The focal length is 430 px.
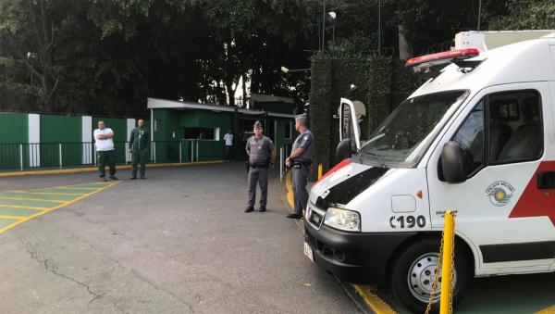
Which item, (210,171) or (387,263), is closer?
(387,263)

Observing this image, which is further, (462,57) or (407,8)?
(407,8)

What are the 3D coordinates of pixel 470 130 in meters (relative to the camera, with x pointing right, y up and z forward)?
(1.77, 0.25, 3.98)

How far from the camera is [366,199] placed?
12.5ft

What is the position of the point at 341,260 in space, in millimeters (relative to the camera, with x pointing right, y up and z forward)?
(583, -939, 3936)

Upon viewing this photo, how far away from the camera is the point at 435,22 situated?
55.0ft

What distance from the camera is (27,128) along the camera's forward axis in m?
16.1

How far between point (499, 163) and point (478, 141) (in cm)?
27

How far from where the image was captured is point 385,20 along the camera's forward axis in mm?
18078

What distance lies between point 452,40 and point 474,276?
1354 centimetres

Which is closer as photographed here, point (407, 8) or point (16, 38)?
point (407, 8)

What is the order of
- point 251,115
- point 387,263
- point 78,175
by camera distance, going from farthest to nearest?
1. point 251,115
2. point 78,175
3. point 387,263

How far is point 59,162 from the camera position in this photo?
16.6 metres

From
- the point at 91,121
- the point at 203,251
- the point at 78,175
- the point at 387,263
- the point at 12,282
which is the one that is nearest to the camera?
the point at 387,263

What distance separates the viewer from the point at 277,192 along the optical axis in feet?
37.1

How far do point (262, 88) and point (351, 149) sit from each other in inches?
1162

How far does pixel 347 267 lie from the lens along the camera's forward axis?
12.7ft

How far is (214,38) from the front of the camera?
25.3 meters

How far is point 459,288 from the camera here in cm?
394

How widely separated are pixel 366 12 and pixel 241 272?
50.5 feet

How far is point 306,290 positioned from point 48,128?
15.5m

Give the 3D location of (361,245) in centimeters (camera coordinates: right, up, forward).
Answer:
(73, -78, 380)

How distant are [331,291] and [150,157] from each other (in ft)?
53.0
